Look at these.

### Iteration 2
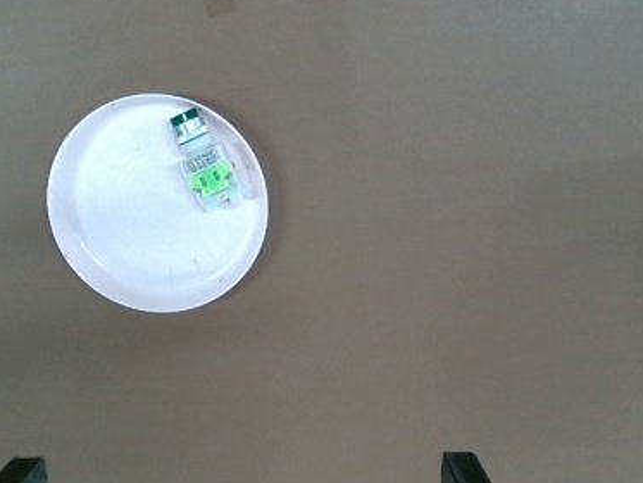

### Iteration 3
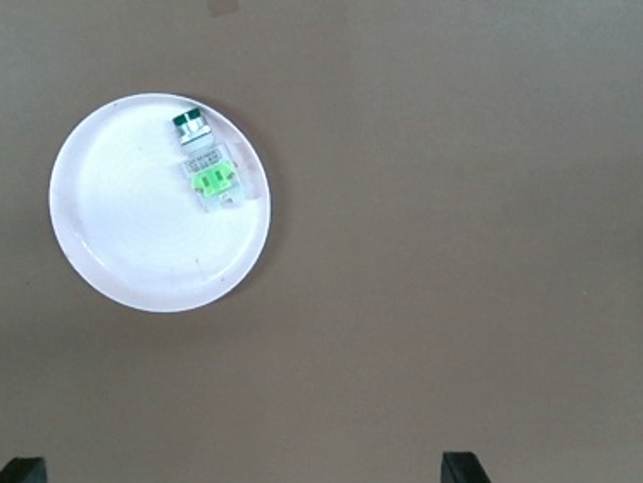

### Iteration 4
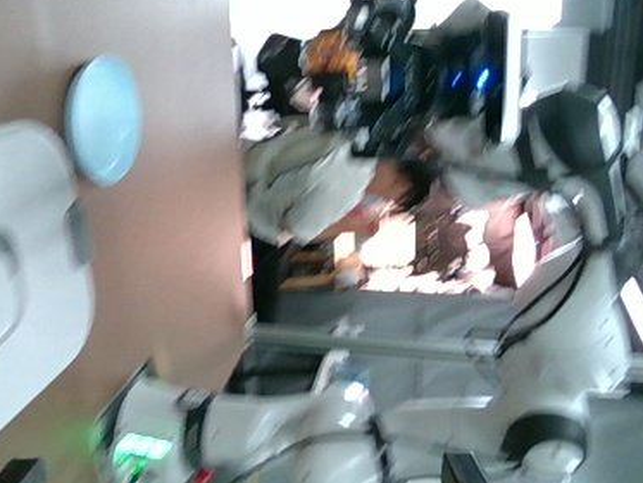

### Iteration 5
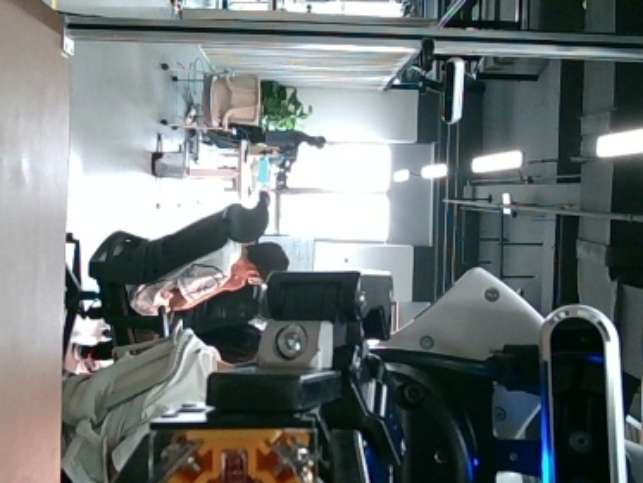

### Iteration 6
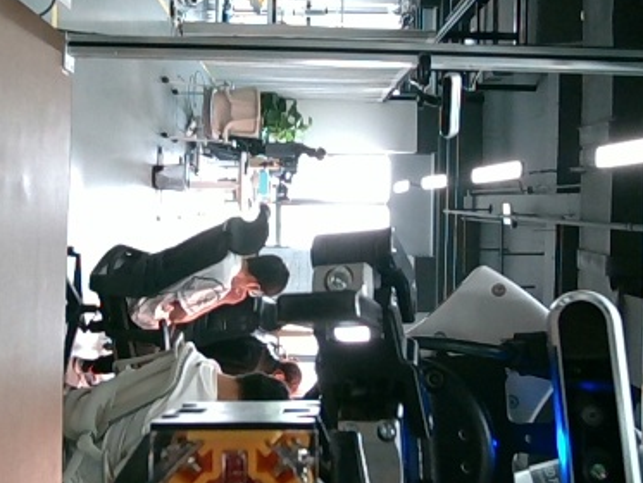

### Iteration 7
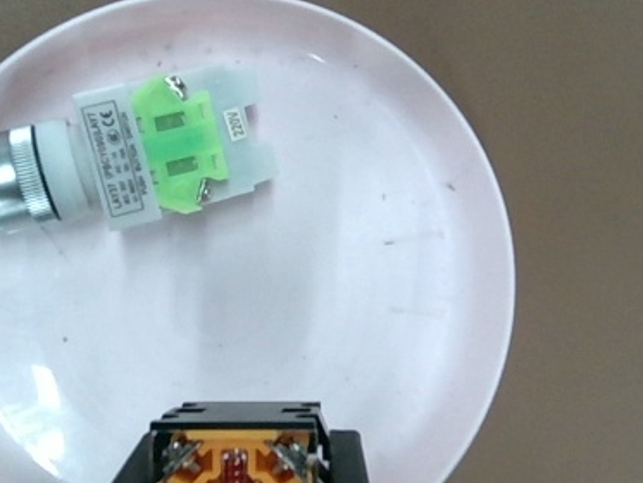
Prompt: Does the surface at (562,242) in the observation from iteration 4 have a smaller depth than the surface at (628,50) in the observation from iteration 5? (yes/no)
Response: Yes.

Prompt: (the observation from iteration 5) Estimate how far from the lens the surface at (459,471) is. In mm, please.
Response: 281 mm.

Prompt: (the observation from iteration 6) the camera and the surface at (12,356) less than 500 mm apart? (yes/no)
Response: No.

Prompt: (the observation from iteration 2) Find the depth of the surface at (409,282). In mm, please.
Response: 583 mm.

